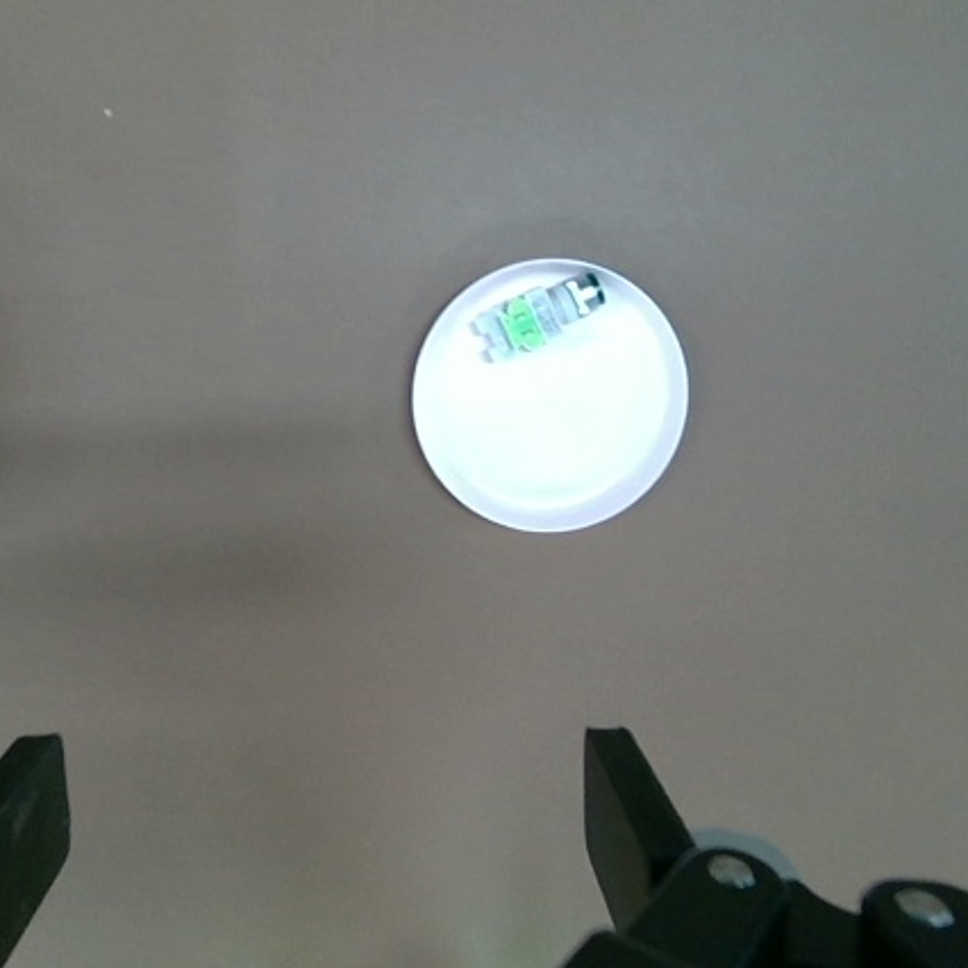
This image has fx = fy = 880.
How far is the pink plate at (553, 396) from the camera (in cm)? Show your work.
True size ≈ 18.5 cm
Edges: (412, 396), (687, 396)
Size in the image = 687 - 412 = 275 px
Depth = focal length * true size / size in the image = 880 * 18.5 / 275 = 59.2 cm
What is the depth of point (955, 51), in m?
0.570
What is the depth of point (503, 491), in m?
0.612
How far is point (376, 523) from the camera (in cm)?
61.9
